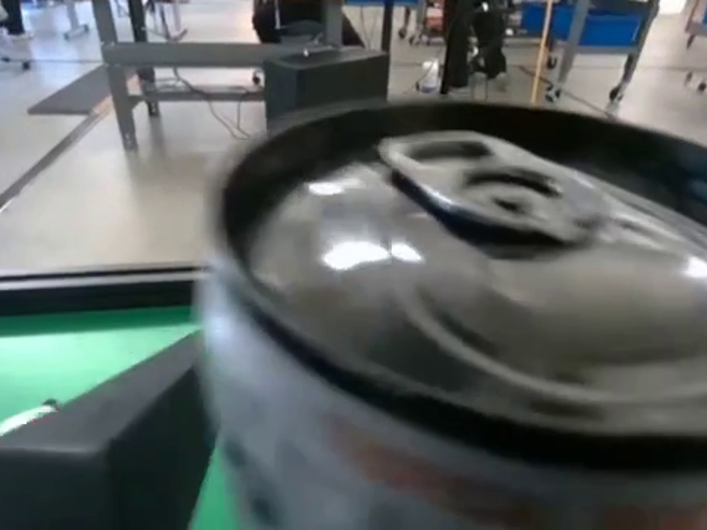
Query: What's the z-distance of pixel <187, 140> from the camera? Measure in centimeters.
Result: 276.6 cm
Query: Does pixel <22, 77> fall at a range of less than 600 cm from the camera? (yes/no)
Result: yes
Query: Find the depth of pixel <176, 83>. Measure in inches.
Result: 114.3 in
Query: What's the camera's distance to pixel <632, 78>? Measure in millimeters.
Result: 4356 mm
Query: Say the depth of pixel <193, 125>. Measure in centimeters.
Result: 298.1 cm
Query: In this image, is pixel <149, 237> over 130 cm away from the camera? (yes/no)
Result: yes
